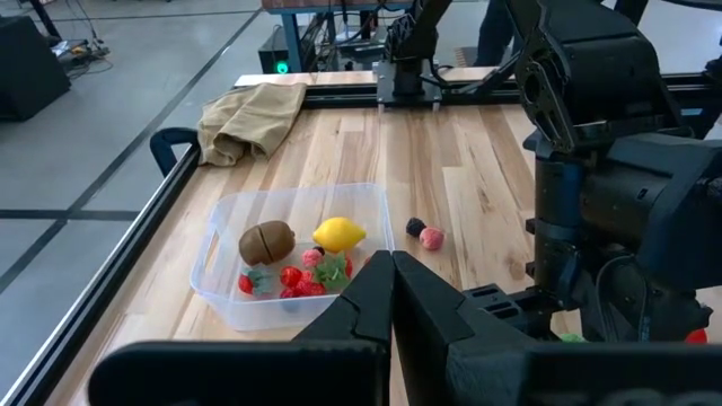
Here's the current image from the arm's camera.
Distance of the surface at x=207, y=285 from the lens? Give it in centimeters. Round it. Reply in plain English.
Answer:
Looking through the camera, the surface at x=207, y=285 is about 42 cm away.
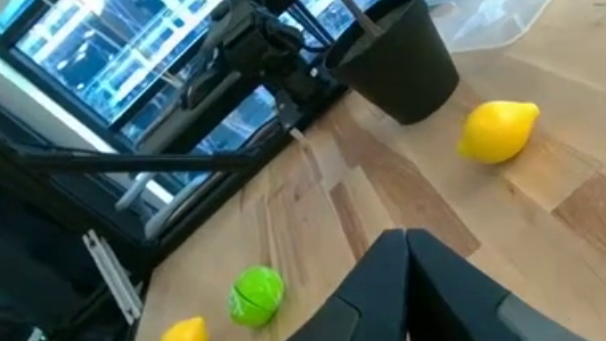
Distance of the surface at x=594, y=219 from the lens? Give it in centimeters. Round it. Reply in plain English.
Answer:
Looking through the camera, the surface at x=594, y=219 is about 28 cm away.
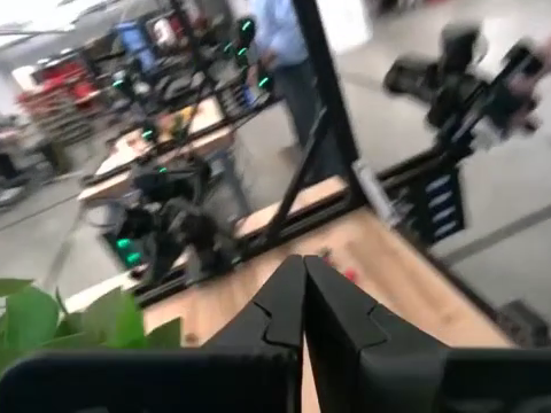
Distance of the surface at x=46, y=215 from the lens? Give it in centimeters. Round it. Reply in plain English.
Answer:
Looking through the camera, the surface at x=46, y=215 is about 451 cm away.
